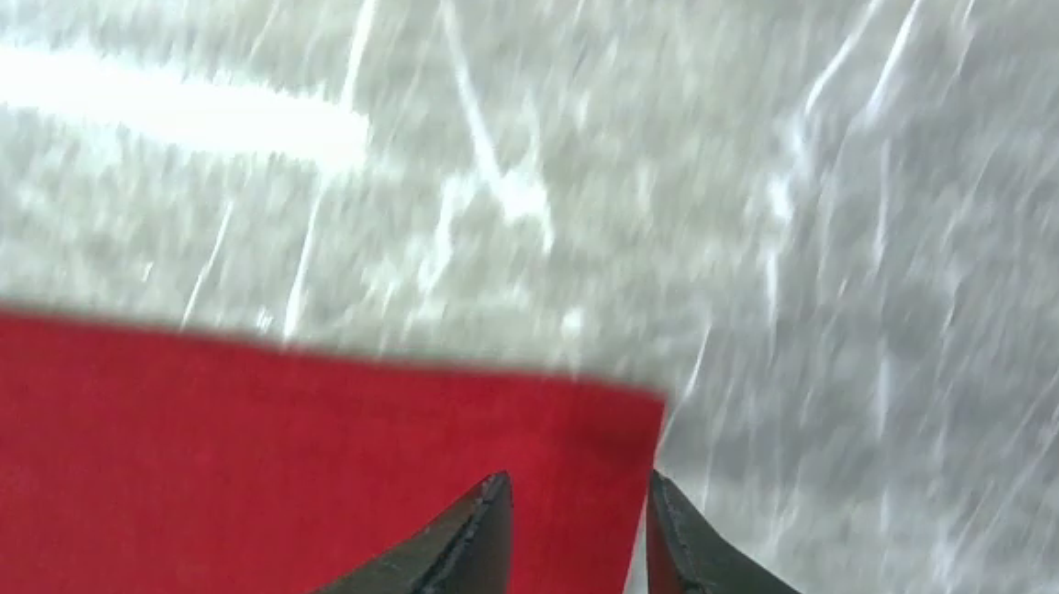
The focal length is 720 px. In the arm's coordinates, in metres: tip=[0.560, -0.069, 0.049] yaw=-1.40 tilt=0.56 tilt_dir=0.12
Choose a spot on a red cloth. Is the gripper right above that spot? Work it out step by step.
Red cloth: at (189, 481)
Spot straight below the gripper: (577, 438)
Error right in the image ≈ -0.098 m
Error up in the image ≈ -0.010 m
Image right, in the arm's axes = (cos(yaw), sin(yaw)) = (cos(-1.40), sin(-1.40)) = (0.170, -0.985)
Image up, in the arm's axes = (-sin(yaw), cos(yaw)) = (0.985, 0.170)
Move = error right · image right + error up · image up = -0.098 · (0.170, -0.985) + (-0.010) · (0.985, 0.170) = (-0.027, 0.095) m
Goal = tip + move = (0.560, -0.069) + (-0.027, 0.095) = (0.533, 0.026) m
Length of the move = √((-0.027)² + 0.095²) = 0.099 m
Lined up (within 0.02 m)? 0.099 ≥ 0.02, so no
